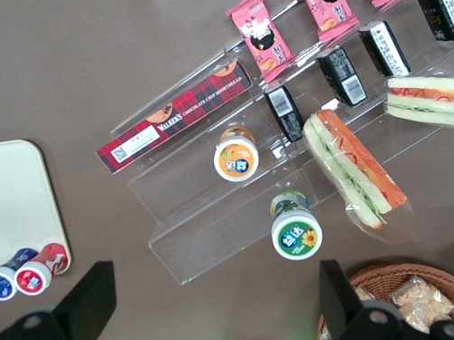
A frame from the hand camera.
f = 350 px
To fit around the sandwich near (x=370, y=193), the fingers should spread 2 inches.
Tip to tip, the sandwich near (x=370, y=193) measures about 5 inches.
